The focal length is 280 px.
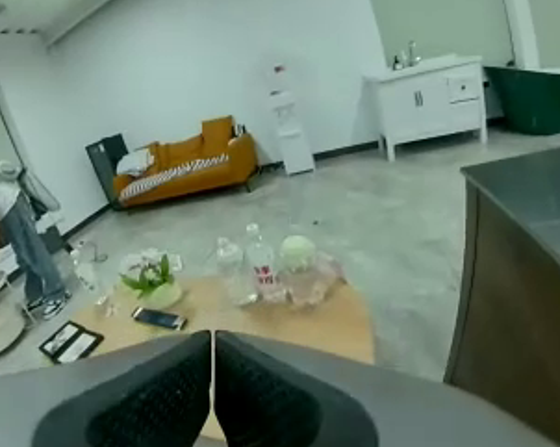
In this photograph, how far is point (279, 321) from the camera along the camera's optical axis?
2.287ft

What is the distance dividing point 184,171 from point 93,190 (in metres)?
1.83

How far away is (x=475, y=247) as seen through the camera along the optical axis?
526 millimetres

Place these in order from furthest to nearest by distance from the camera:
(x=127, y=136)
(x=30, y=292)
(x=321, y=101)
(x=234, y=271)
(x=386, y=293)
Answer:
(x=127, y=136)
(x=321, y=101)
(x=30, y=292)
(x=386, y=293)
(x=234, y=271)

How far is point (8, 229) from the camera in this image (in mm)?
1357

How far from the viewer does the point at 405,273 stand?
136.3 cm

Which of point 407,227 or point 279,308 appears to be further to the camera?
point 407,227

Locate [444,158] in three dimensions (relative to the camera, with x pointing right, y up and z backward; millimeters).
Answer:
(1492, 548, -2386)

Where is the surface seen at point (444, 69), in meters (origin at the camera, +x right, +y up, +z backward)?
(1.510, 1.300, -2.171)

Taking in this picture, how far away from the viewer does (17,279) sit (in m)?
2.28

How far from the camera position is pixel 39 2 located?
6.041 feet

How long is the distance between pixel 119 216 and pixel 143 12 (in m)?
2.67

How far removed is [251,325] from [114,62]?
3.77 metres

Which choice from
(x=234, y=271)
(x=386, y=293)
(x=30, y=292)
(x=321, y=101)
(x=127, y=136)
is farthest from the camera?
(x=127, y=136)

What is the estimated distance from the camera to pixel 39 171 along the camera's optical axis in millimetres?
2678

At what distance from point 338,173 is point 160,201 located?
2.24 m

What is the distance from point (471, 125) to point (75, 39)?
486.9 cm

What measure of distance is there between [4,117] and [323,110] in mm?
3980

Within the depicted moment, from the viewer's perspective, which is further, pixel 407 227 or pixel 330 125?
pixel 330 125

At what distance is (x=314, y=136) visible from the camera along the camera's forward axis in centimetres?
311.2

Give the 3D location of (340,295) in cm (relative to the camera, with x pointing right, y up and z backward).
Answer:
(15.8, -18.6, -72.7)

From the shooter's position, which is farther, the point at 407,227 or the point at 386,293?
the point at 407,227

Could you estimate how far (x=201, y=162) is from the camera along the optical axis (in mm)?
2899
